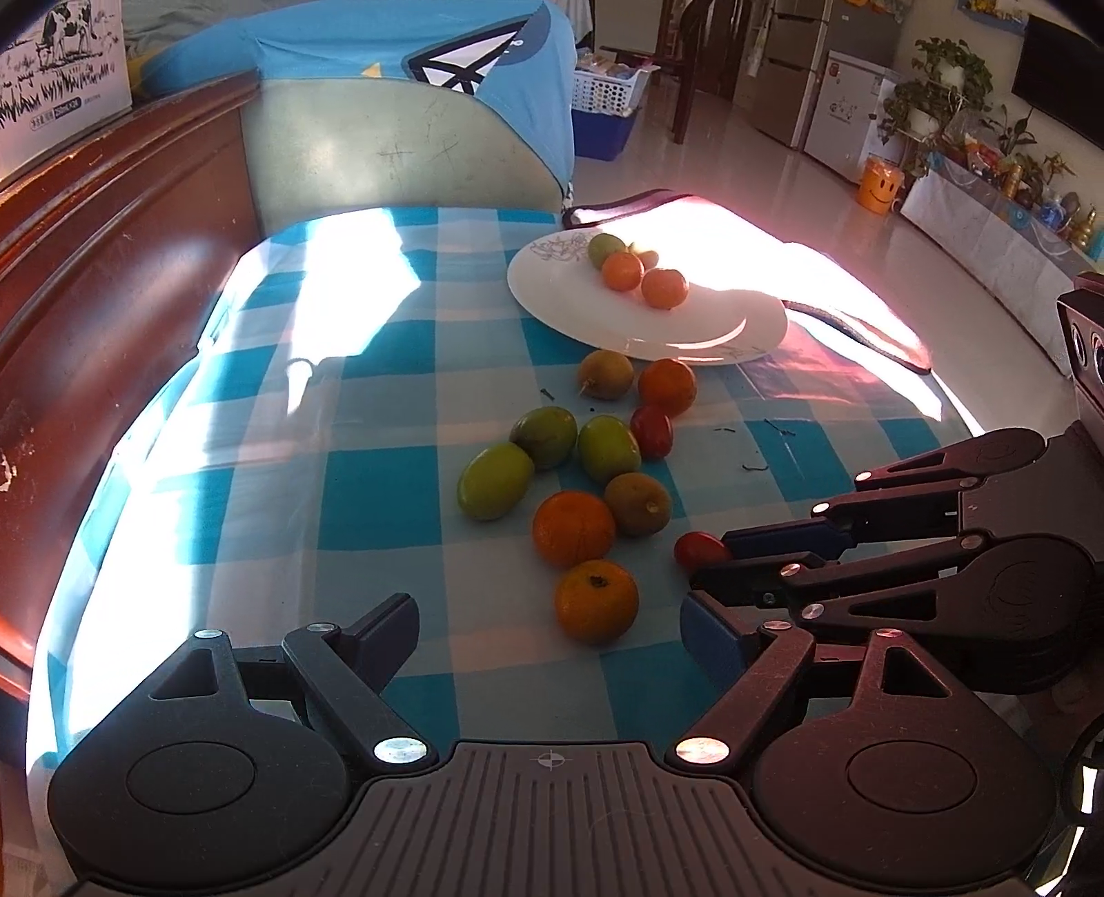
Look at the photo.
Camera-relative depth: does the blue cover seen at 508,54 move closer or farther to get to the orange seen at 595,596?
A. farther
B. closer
B. closer
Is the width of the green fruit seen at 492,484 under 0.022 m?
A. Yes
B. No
B. No
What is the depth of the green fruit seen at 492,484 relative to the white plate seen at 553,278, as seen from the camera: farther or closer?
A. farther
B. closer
B. closer
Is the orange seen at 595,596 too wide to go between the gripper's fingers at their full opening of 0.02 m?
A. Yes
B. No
A. Yes
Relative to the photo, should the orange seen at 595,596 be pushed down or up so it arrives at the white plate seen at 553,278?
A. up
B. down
A. up
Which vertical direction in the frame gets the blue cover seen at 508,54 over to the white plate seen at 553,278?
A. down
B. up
A. down
